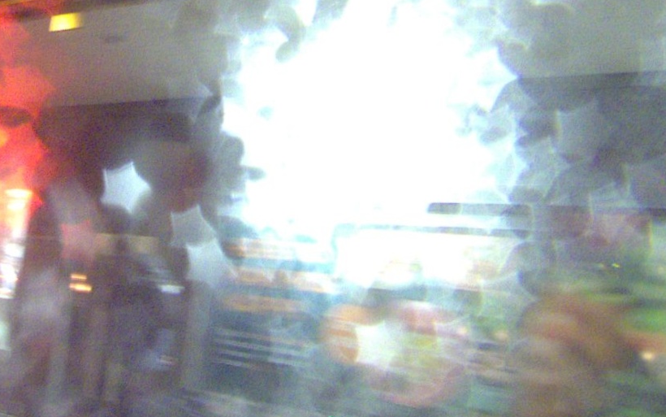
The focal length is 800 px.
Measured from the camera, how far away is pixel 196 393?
684cm

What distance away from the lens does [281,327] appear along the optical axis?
709 centimetres

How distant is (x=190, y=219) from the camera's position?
25.3 ft

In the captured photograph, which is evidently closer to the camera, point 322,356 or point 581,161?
point 581,161

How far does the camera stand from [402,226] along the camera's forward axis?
22.2 ft

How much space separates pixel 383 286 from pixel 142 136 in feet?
10.0

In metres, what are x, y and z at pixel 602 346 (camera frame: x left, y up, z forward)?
(-1.84, -0.95, 6.04)

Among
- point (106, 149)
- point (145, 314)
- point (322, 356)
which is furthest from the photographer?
point (106, 149)

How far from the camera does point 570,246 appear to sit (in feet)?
20.5

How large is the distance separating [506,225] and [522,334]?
2.61 ft

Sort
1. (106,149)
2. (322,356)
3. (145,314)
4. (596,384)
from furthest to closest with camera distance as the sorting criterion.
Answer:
(106,149)
(322,356)
(145,314)
(596,384)

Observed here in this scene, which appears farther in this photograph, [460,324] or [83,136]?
[83,136]

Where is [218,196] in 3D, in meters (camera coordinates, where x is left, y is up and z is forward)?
(1.08, 0.12, 7.58)

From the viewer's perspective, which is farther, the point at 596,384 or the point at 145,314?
the point at 145,314

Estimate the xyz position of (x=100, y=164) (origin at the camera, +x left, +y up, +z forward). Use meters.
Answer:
(2.46, 0.47, 8.36)

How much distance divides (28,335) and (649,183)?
609cm

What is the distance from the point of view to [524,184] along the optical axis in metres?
6.45

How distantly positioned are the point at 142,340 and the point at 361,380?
1841mm

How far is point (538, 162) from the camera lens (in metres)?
6.46

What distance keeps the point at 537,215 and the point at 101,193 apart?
4.33 meters

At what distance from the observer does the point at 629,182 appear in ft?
20.2

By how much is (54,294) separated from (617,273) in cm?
544

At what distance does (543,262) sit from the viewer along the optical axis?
20.7ft
